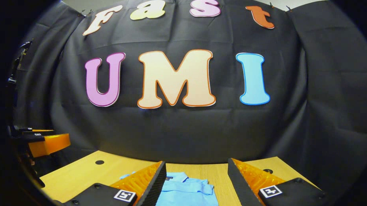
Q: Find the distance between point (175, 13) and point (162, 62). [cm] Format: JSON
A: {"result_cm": 39.0}
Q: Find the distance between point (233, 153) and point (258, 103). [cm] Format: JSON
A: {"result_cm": 30.2}
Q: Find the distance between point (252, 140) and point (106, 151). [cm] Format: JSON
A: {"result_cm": 80.1}
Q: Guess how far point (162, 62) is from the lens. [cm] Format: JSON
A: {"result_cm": 55.5}
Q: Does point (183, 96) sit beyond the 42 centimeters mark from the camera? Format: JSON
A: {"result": true}
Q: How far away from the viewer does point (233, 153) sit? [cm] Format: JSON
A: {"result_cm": 54.6}
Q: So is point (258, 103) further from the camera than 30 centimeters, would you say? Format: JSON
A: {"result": true}
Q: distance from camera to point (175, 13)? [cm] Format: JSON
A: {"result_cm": 56.9}
